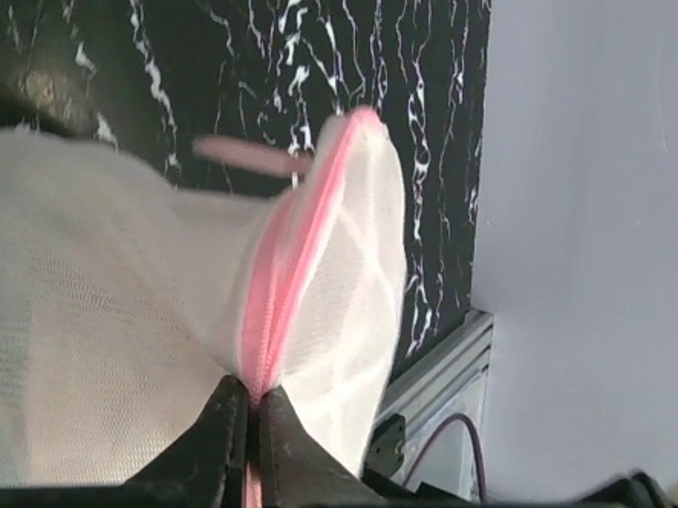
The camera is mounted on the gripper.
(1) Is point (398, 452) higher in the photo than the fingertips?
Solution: no
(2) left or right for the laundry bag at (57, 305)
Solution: left
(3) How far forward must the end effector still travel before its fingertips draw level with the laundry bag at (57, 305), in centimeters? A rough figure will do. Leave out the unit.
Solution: 3
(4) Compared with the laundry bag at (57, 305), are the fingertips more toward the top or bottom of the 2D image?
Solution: bottom
